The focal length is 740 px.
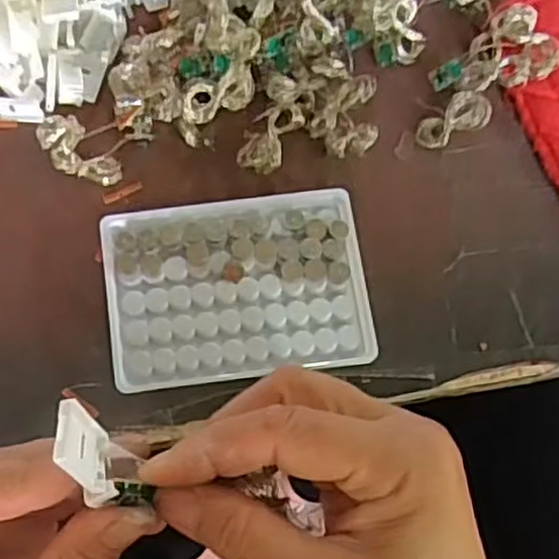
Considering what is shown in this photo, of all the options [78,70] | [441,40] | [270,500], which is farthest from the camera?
[441,40]

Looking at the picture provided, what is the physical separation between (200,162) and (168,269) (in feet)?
0.225

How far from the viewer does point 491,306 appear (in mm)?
395

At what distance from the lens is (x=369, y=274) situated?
1.276 feet

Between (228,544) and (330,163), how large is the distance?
25.0cm

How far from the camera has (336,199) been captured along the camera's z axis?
400mm

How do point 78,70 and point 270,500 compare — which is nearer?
point 270,500

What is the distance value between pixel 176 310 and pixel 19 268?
8.6 cm

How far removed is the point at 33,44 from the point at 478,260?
0.259 m

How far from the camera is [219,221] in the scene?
1.279ft

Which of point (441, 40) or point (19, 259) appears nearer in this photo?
point (19, 259)

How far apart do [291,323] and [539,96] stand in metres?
0.195

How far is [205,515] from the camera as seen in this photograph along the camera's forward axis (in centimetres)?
22.0

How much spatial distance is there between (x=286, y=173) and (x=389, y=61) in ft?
0.296

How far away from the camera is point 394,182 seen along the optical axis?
41.6cm

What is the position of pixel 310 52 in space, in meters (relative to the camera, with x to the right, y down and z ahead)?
(0.016, -0.121, 0.417)

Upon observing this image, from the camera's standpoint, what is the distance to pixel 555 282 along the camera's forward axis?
15.90 inches

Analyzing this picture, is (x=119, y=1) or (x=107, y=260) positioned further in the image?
(x=119, y=1)

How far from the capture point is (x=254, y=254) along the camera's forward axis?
0.384 m

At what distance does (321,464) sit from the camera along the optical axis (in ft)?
0.706

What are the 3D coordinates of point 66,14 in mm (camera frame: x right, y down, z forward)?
(-112, -137, 398)

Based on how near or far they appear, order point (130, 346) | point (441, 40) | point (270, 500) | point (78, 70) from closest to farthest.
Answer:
point (270, 500)
point (130, 346)
point (78, 70)
point (441, 40)

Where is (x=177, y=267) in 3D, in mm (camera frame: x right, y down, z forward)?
(-53, -6, 381)
